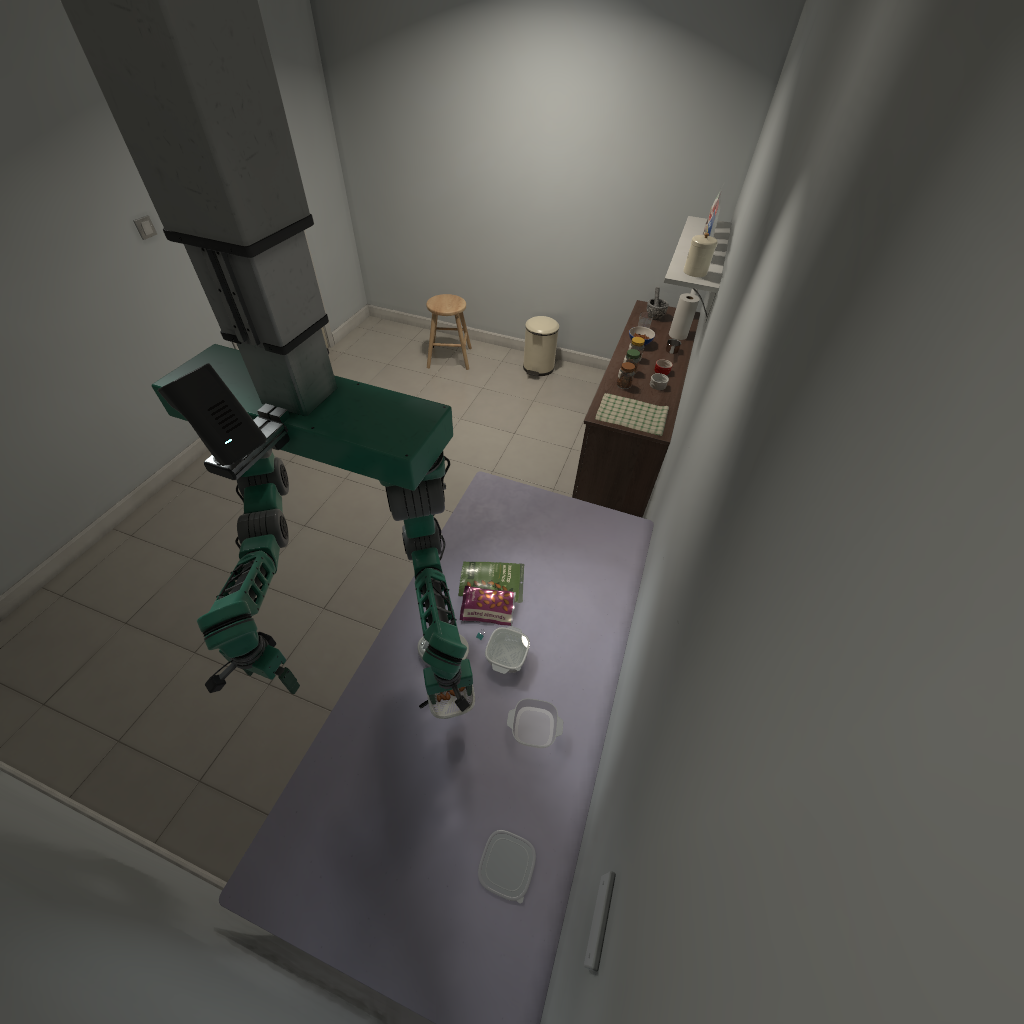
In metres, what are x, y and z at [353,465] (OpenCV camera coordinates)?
(-0.305, -0.090, 0.932)

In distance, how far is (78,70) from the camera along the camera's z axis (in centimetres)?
196.3

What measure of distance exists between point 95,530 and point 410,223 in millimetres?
2855

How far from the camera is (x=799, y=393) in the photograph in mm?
514

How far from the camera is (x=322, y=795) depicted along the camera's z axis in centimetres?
118.9

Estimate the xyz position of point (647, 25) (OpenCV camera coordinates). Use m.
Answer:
(0.684, -2.456, 2.443)

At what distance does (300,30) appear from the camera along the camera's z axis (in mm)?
2855

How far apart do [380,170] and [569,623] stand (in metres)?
3.502

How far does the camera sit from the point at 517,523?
5.869 feet

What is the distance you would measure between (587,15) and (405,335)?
2312 mm

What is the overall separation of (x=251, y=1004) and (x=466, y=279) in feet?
12.930

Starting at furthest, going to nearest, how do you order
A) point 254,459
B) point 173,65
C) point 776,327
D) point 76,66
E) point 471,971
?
point 76,66 → point 471,971 → point 254,459 → point 776,327 → point 173,65

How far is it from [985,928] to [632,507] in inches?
101.07

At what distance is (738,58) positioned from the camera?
241.3 centimetres

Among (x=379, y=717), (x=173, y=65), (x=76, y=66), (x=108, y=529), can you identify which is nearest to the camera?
(x=173, y=65)

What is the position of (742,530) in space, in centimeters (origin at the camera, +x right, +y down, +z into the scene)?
(27.3, 2.2, 57.4)

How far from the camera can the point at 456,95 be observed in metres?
2.932

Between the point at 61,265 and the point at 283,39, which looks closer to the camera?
the point at 61,265

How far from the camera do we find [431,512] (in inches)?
41.64

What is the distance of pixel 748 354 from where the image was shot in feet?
2.943

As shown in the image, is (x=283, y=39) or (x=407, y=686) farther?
(x=283, y=39)

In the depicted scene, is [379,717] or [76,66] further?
[76,66]

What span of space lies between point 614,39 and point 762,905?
3521 millimetres
